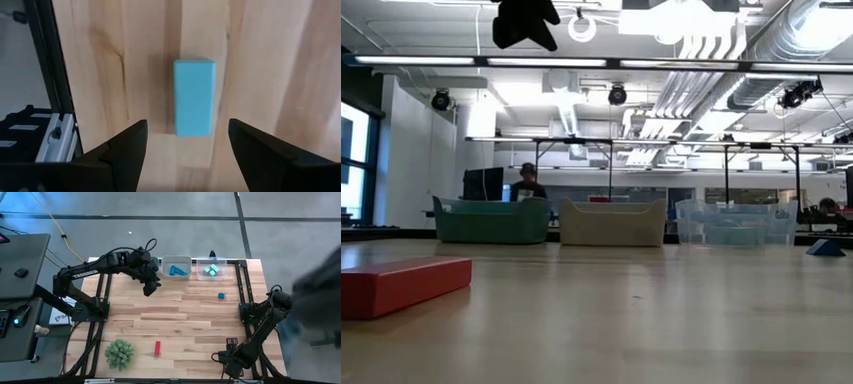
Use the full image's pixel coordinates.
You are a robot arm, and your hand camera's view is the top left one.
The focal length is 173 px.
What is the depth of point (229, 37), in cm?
13.1
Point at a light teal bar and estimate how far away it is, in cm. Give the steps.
Position in the image: (194, 97)
Edges: (194, 59), (194, 136)
Span in pixels = 136 − 59 = 77 px
Physical span ≈ 6.4 cm
Distance = focal length × physical span ÷ span in pixels = 173 × 6.4 ÷ 77 = 14.4 cm
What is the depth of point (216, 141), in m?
0.169
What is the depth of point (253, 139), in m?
0.077
